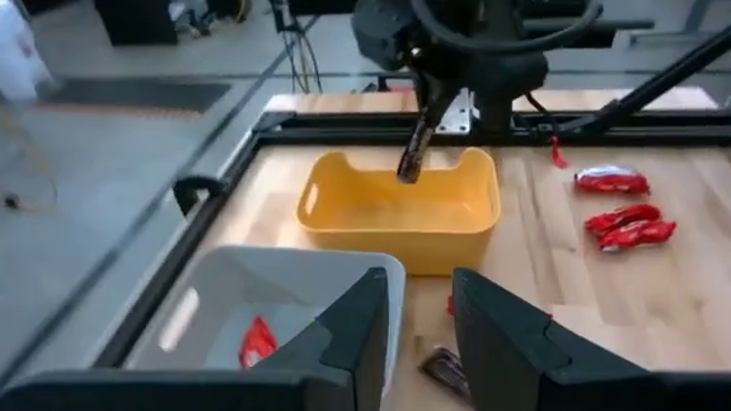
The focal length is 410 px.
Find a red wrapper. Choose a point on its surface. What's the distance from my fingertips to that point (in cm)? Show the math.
Where the fingertips would meet: pixel (422, 284), depth ≈ 11.0 cm
Red wrapper: pixel (604, 222), depth ≈ 45.3 cm
Forward = object depth - fingertip depth = 45.3 - 11.0 = 34.3 cm
Right of the fingertips ≈ 23.4 cm
Down from the fingertips ≈ -0.8 cm
Distance = √(forward² + right² + down²) = √(34.3² + 23.4² + (-0.8)²) = 41.5 cm
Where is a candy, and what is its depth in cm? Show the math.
Location: (647, 232)
Opposite edges: (599, 241), (675, 227)
Size in pixels = √((675 - 599)² + (241 - 227)²) = 77 px
True size ≈ 8.3 cm
Distance from the camera = focal length × true size / size in pixels = 410 × 8.3 / 77 = 44.2 cm
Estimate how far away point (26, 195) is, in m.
2.132
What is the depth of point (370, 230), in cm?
38.5
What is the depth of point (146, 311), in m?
0.417
